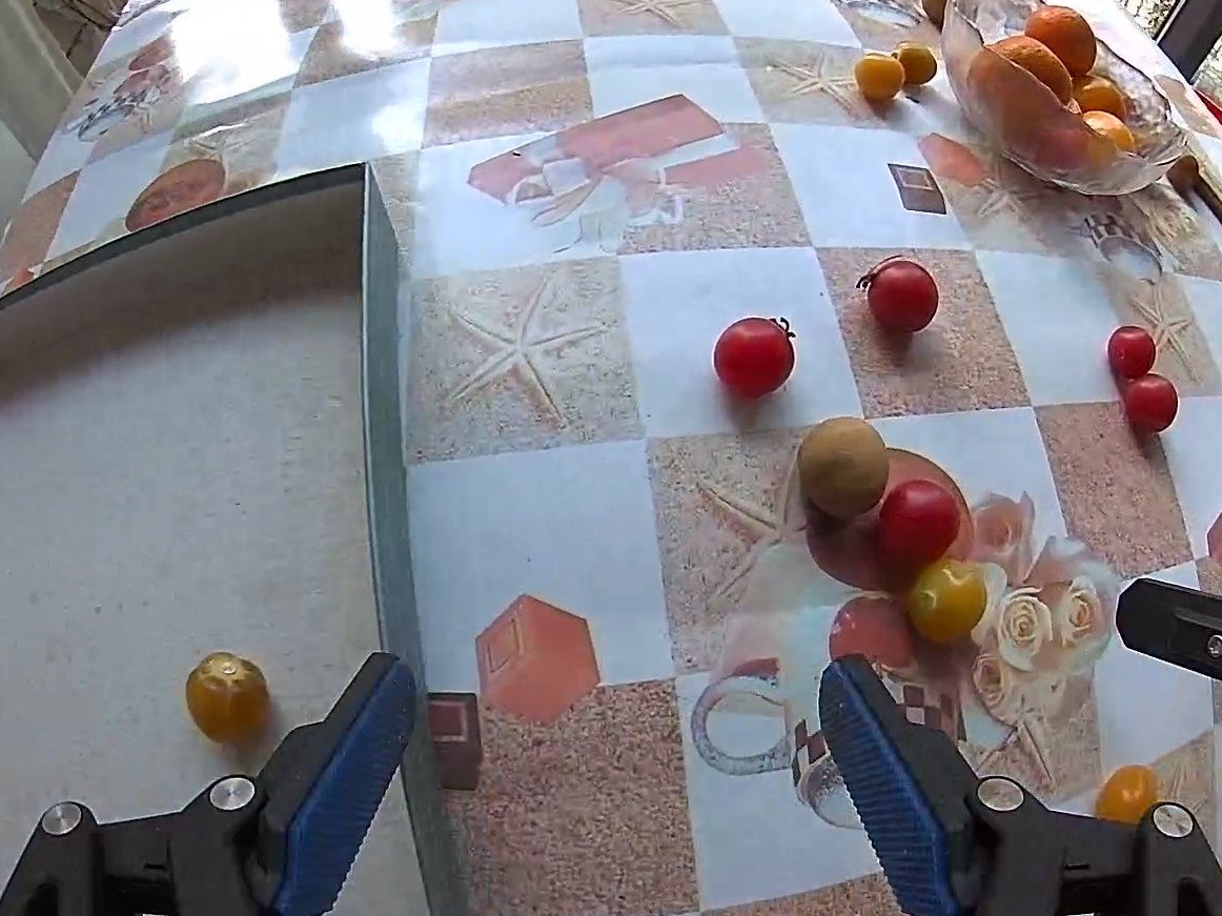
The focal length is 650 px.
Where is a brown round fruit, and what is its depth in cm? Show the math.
Location: (840, 456)
Endpoints: (842, 418), (842, 518)
Span in the image = 518 - 418 = 100 px
Real span: about 2.6 cm
Distance = focal length * real span / span in the image = 650 * 2.6 / 100 = 16.9 cm
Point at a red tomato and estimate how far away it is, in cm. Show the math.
Location: (753, 351)
Endpoints: (713, 358), (794, 358)
Span in the image = 794 - 713 = 81 px
Real span: about 2.2 cm
Distance = focal length * real span / span in the image = 650 * 2.2 / 81 = 17.7 cm
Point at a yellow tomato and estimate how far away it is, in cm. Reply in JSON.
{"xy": [945, 598], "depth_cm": 14.7}
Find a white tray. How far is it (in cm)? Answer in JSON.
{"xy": [139, 466], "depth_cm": 16.8}
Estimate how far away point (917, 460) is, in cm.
17.7
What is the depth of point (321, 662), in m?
0.154
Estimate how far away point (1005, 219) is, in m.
0.209
